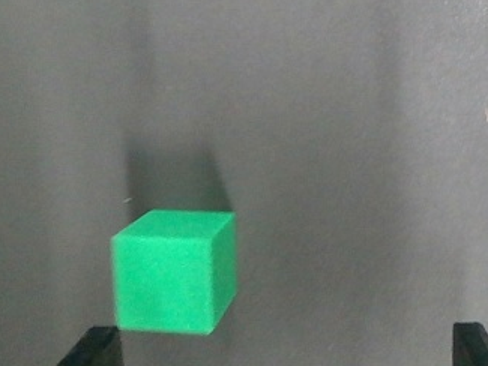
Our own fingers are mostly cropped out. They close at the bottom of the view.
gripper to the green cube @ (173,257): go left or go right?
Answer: Left
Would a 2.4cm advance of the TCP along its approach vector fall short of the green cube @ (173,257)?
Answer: Yep
